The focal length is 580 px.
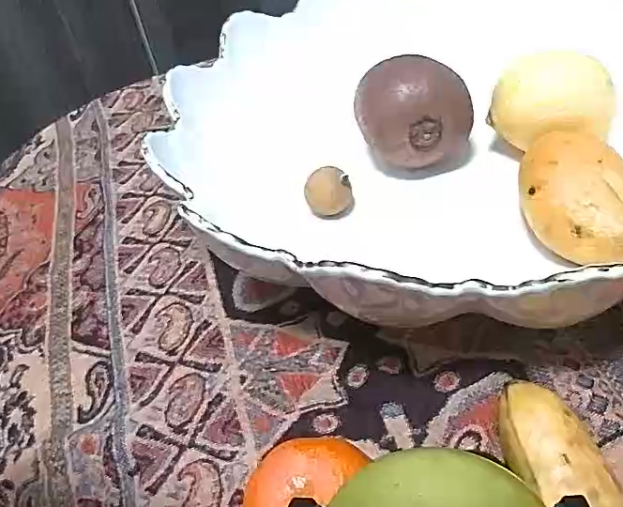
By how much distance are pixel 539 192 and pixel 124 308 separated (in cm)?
19.2

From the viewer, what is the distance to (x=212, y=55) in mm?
521

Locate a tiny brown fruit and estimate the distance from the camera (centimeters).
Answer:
(328, 191), 26.0 centimeters

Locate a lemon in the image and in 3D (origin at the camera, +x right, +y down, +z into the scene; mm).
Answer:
[552,97], at (104, -74, 240)

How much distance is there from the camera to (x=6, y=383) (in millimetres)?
250

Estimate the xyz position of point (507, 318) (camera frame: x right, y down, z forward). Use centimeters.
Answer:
(6.2, 2.0, 17.6)

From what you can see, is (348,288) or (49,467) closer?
(348,288)

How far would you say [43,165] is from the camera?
39.8cm

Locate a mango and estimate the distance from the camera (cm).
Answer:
(585, 201), 20.0 cm

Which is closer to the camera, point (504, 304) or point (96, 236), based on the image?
point (504, 304)

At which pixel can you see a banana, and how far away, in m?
(569, 463), 0.145 m

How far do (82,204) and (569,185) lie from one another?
0.28 metres

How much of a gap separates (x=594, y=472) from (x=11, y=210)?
377 millimetres

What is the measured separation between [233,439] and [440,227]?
0.415ft

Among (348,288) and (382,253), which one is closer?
(348,288)

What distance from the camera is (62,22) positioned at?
456 millimetres

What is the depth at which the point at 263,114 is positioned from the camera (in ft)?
1.02

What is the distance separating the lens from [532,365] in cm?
19.2

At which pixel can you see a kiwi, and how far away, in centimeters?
[412, 112], 25.2 centimeters

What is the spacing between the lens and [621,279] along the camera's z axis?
5.45 inches

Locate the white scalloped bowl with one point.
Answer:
(260, 237)

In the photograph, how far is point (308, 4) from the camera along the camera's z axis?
1.098 feet

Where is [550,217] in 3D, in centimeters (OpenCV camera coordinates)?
(9.0, -1.6, 20.8)
